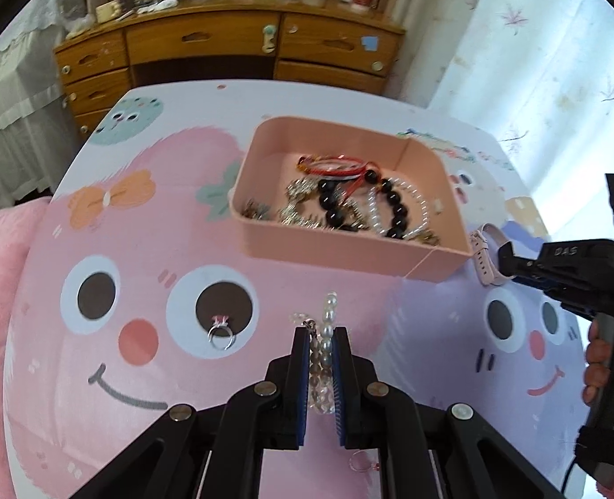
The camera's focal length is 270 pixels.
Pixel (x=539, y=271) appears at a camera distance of 17.1 centimetres.
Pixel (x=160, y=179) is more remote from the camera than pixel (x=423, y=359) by 5.2 centimetres.
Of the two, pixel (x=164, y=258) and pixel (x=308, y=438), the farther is pixel (x=164, y=258).
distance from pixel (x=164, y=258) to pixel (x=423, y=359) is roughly 21.4 centimetres
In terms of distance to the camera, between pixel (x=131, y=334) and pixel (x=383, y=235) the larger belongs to pixel (x=383, y=235).
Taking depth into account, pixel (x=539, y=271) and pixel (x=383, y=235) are 14.6 centimetres apart.
